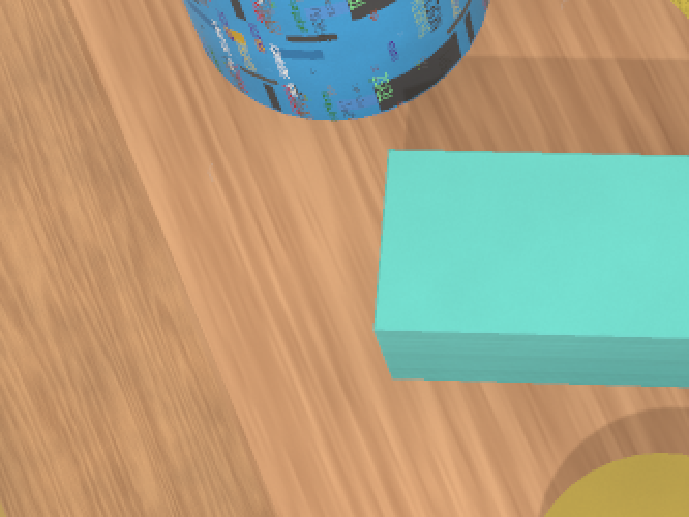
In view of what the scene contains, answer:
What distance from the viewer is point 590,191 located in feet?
2.23

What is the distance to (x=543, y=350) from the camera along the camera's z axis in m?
0.68

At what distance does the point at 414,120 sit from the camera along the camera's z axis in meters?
0.74

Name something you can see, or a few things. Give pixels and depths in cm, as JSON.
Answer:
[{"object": "block", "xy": [611, 269], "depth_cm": 67.1}]

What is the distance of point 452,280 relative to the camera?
0.68 m

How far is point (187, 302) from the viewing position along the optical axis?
72.8cm
